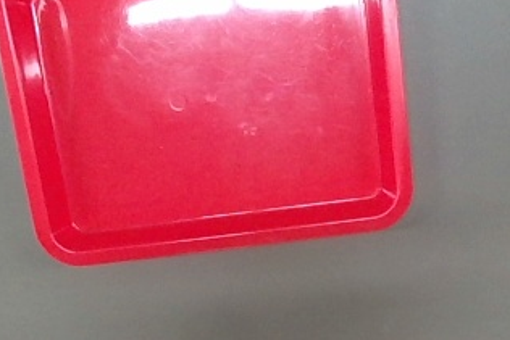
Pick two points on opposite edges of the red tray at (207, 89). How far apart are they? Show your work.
Actual size ≈ 33.2 cm
Opposite edges: (12, 115), (403, 68)
Size in the image = sqrt((403 - 12)^2 + (115 - 68)^2) = 394 px
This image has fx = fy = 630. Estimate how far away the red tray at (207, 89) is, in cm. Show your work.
Depth = focal length * actual size / size in the image = 630 * 33.2 / 394 = 53.1 cm
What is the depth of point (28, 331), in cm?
58.9
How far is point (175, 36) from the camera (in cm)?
54.2
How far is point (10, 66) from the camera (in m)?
0.514
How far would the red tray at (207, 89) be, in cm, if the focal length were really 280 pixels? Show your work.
Depth = focal length * actual size / size in the image = 280 * 33.2 / 394 = 23.6 cm
